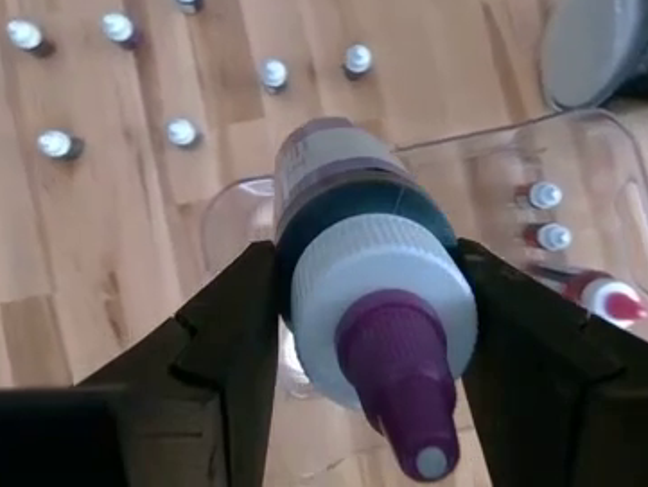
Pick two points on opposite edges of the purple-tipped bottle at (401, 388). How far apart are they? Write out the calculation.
Real span ≈ 1.3 cm
Opposite edges: (363, 407), (448, 365)
Span in the image = √((448 − 363)² + (407 − 365)²) = 95 px
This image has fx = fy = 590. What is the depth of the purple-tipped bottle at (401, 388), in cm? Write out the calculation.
Distance from the camera = focal length × real span ÷ span in the image = 590 × 1.3 ÷ 95 = 8.1 cm
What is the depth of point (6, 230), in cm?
43.8
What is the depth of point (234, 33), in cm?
44.6
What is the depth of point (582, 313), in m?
0.076
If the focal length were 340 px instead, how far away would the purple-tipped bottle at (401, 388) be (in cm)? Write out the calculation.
Distance from the camera = focal length × real span ÷ span in the image = 340 × 1.3 ÷ 95 = 4.7 cm
